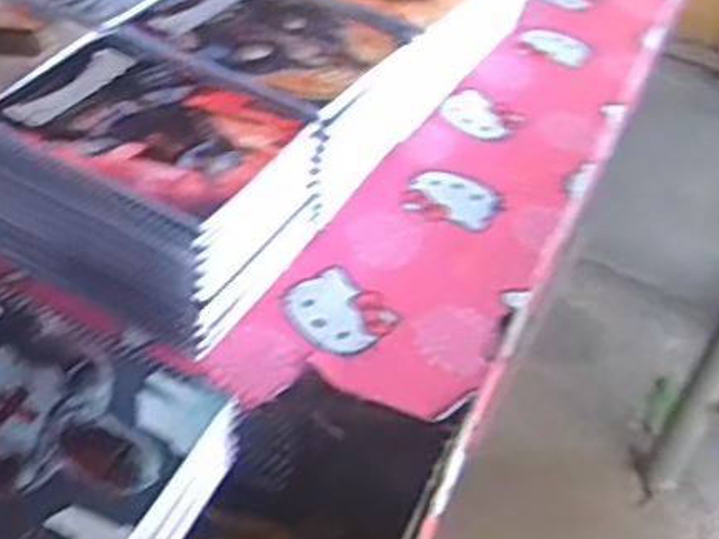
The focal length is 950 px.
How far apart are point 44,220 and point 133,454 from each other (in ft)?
0.739

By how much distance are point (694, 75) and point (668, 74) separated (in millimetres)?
59

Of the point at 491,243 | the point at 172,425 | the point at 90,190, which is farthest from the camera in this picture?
the point at 491,243

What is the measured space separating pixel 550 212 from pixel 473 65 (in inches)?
9.27

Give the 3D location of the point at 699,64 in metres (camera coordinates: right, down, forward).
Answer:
(0.755, -0.460, 2.157)

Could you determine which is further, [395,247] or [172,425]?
[395,247]

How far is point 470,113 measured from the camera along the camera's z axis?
3.224ft

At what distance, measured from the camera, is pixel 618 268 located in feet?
7.772

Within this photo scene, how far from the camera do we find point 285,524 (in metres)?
0.598

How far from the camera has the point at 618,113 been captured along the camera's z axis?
3.395 feet

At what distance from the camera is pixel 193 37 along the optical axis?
0.771 metres

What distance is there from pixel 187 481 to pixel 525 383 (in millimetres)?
1382

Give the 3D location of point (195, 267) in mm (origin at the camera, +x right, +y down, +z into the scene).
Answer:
(-107, -2, 618)

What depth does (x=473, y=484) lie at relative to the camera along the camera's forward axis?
5.608 feet

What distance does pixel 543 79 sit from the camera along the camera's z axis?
107.8 centimetres

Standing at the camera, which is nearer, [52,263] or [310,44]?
[52,263]

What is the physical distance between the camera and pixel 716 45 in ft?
6.868

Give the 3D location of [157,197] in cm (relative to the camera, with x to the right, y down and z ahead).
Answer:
(-13.4, -4.8, 62.0)

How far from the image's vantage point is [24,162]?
64.6 cm

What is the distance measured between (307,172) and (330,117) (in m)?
0.046

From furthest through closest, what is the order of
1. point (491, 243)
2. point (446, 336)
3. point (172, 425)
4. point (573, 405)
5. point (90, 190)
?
1. point (573, 405)
2. point (491, 243)
3. point (446, 336)
4. point (90, 190)
5. point (172, 425)

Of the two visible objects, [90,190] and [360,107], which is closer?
[90,190]

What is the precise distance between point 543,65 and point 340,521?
66.6 cm
